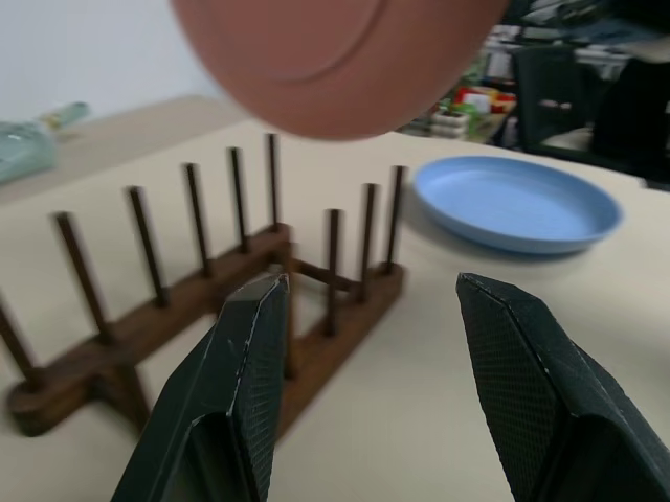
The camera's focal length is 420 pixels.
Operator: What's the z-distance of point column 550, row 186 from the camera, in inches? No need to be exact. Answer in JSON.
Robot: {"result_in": 18}
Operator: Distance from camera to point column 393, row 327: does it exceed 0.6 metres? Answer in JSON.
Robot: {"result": false}
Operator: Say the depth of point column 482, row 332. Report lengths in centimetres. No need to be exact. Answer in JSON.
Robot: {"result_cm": 9}
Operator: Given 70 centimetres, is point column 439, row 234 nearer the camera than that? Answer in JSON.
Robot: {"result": true}
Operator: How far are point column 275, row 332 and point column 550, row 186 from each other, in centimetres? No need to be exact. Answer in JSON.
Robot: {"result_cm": 44}
